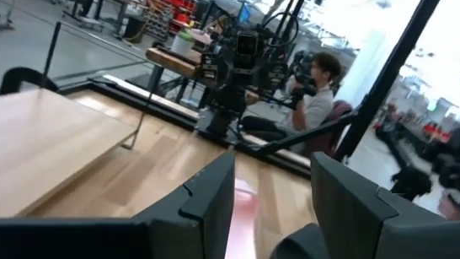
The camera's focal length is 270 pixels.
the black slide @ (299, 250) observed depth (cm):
41.6
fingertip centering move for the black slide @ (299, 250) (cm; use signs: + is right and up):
(6.2, -27.8)
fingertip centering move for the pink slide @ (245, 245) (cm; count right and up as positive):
(-2.0, -25.0)
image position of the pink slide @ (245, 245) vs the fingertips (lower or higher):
lower
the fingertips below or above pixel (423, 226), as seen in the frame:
above
